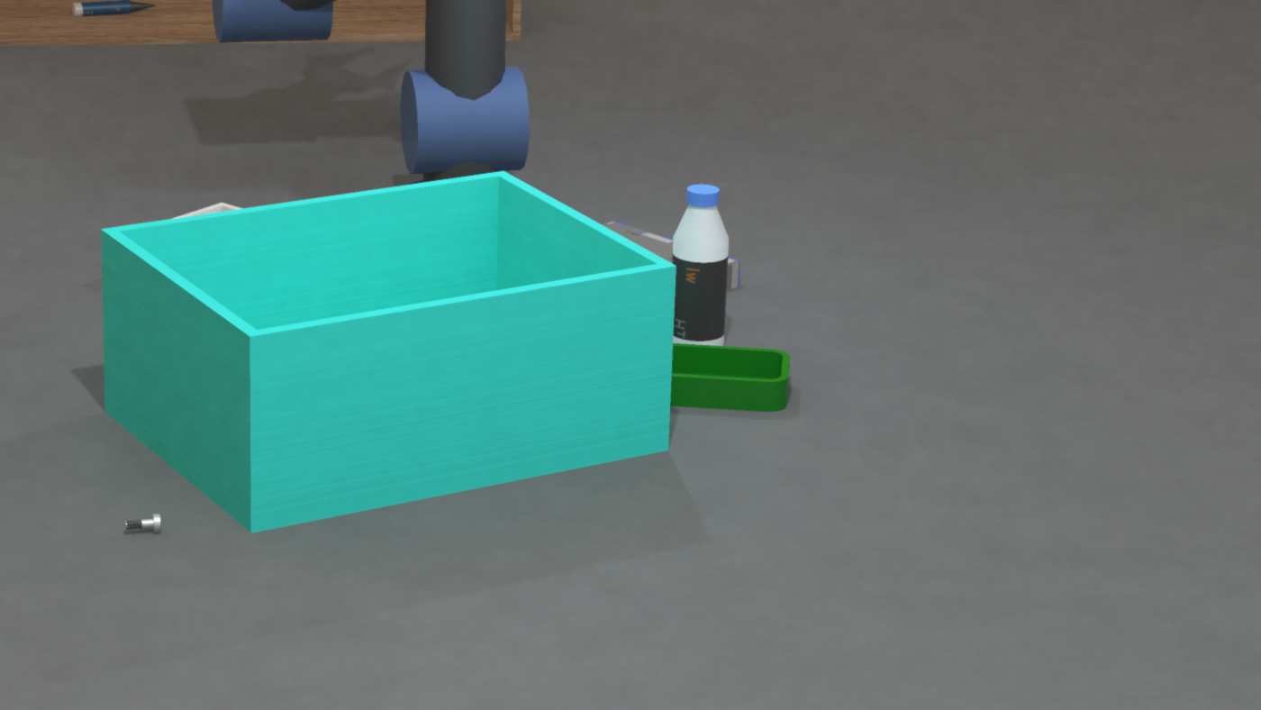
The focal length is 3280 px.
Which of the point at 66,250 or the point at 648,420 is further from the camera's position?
the point at 66,250

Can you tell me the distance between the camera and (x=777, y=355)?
3.022 meters

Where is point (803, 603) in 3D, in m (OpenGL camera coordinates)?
(0.136, -0.195, -2.575)

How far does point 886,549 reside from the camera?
2680 millimetres

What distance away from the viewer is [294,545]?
104.10 inches

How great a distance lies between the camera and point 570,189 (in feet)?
11.682

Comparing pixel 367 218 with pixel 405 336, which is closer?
pixel 405 336

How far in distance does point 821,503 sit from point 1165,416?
1.307 feet

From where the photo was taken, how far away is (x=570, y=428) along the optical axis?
2.801 meters

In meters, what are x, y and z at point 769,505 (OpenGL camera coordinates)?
(0.117, -0.127, -2.756)

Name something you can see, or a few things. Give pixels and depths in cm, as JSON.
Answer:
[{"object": "tray", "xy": [730, 377], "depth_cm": 295.5}, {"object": "bottle", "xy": [701, 270], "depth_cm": 305.8}]

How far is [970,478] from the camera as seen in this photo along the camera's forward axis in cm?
282.7

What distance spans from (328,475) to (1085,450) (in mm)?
684

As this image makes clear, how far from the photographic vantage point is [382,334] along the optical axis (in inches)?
105.12

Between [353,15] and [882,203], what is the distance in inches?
36.50

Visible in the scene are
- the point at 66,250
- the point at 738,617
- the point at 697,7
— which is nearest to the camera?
the point at 738,617

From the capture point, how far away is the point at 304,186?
139.22 inches

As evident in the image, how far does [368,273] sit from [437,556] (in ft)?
1.420
